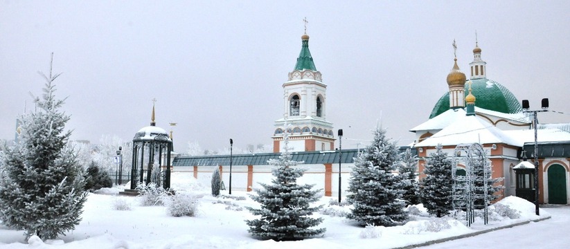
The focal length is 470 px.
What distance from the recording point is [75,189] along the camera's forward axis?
10.5 meters

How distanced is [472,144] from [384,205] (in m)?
5.03

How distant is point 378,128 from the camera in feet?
55.6

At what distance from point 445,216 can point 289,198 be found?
32.5ft

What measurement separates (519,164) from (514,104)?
15394 mm

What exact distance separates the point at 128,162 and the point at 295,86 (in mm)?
35698

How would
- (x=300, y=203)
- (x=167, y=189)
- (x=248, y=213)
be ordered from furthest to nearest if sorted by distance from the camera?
(x=167, y=189)
(x=248, y=213)
(x=300, y=203)

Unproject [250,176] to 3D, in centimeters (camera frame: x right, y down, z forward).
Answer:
(-309, 460, 4153)

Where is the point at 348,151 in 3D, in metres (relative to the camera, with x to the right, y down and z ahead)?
(4.94, 2.09, 36.53)

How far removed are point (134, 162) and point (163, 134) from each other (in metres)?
2.60

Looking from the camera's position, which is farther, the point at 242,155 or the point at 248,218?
the point at 242,155

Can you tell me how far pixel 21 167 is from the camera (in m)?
10.4

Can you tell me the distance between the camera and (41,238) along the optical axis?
10.3 meters

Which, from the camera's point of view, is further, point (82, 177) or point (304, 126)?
point (304, 126)

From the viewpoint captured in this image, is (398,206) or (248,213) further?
(248,213)

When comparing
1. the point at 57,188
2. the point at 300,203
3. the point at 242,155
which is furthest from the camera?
the point at 242,155

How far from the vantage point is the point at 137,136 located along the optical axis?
1051 inches

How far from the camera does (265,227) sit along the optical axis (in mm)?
11984

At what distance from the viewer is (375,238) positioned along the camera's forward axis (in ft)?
41.2

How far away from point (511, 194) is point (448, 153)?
4.73 metres

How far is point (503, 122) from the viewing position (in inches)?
1531

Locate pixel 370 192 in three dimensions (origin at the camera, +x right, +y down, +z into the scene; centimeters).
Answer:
(290, 231, 1574)

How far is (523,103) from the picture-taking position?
2252cm
